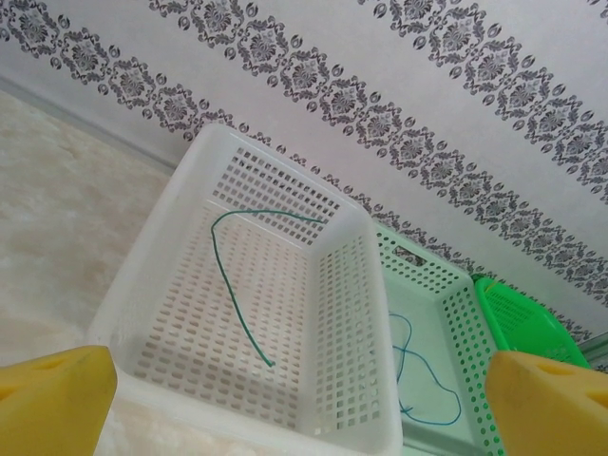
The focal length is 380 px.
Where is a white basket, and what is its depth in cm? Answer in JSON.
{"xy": [307, 279], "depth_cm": 52.6}
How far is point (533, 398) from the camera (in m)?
0.077
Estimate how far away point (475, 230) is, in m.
0.609
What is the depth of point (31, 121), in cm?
44.1
